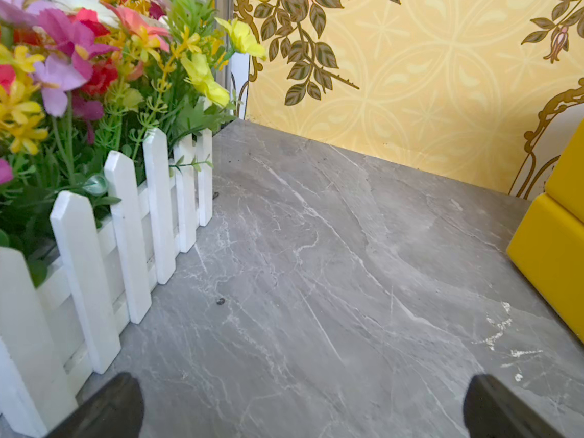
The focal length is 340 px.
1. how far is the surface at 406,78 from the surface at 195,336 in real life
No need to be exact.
~41 centimeters
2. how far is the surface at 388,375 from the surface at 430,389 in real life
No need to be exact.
~3 centimeters
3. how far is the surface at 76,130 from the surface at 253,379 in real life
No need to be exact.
~17 centimeters
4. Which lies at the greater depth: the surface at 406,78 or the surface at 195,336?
The surface at 406,78
